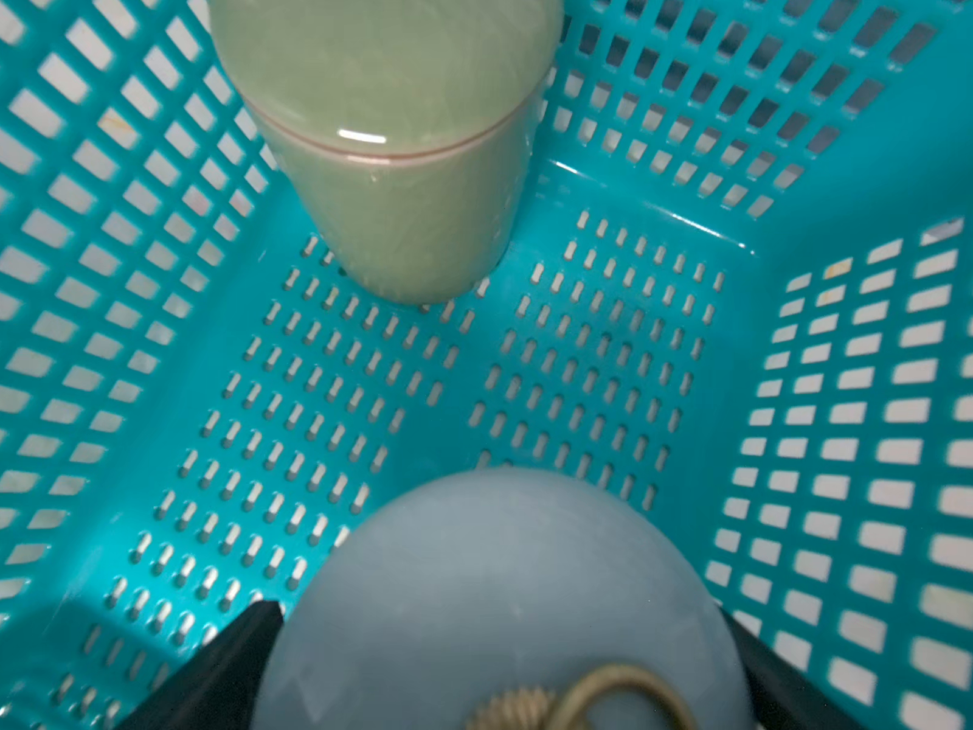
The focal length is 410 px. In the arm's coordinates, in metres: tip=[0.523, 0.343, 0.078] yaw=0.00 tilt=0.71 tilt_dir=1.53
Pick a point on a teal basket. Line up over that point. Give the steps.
Teal basket: at (742, 338)
Where the gripper would land: (460, 562)
Error right in the picture ≈ 0.119 m
Error up in the picture ≈ 0.084 m
Picture right, in the arm's axes = (cos(yaw), sin(yaw)) = (cos(0.00), sin(0.00)) = (1.000, 0.000)
Picture up, in the arm's axes = (-sin(yaw), cos(yaw)) = (0.000, 1.000)
Move = error right × picture right + error up × picture up = 0.119 × (1.000, 0.000) + 0.084 × (0.000, 1.000) = (0.119, 0.084) m
Target = tip + move = (0.523, 0.343) + (0.119, 0.084) = (0.642, 0.427) m
Distance to move = √(0.119² + 0.084²) = 0.146 m
Lined up before the move (within 0.02 m)? 0.146 ≥ 0.02, so no
